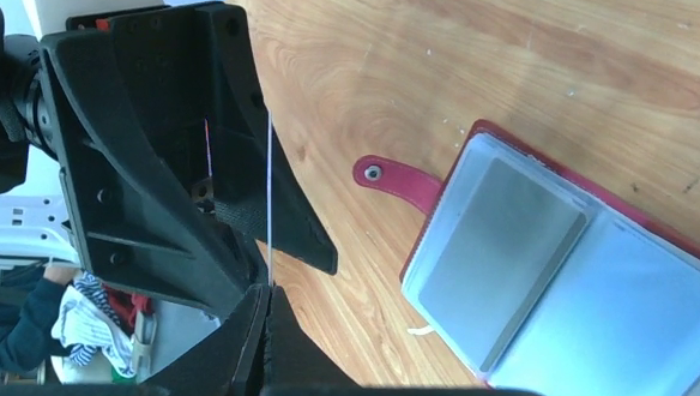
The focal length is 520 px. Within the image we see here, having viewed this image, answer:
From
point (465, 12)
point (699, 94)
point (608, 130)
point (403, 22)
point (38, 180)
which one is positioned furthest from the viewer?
point (38, 180)

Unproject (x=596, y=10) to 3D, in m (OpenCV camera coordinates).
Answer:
(0.101, -0.077, 0.232)

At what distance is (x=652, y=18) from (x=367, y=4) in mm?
213

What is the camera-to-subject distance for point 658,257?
188 millimetres

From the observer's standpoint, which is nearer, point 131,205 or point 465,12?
point 131,205

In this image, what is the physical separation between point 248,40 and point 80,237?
0.363ft

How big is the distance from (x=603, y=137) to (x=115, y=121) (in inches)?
7.45

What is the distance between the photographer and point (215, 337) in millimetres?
95

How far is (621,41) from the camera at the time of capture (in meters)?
0.22

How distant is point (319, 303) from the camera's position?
1.295 feet

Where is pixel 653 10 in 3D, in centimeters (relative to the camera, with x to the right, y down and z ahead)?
(11.3, -7.0, 21.2)

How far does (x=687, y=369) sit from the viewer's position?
6.84 inches

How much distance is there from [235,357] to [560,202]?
6.70 inches

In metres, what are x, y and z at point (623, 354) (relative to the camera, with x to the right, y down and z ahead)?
(0.097, 0.056, 0.192)

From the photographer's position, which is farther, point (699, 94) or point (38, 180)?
point (38, 180)

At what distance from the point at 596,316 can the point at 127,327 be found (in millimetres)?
904

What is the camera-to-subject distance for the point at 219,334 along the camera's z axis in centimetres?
9.8

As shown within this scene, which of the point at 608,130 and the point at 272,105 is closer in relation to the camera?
the point at 608,130

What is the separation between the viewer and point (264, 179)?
0.724ft

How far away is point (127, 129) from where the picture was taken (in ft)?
0.58

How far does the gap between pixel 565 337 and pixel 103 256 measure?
0.618ft

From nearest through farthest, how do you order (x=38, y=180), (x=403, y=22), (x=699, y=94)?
(x=699, y=94)
(x=403, y=22)
(x=38, y=180)

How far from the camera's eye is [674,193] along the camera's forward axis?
0.646 ft
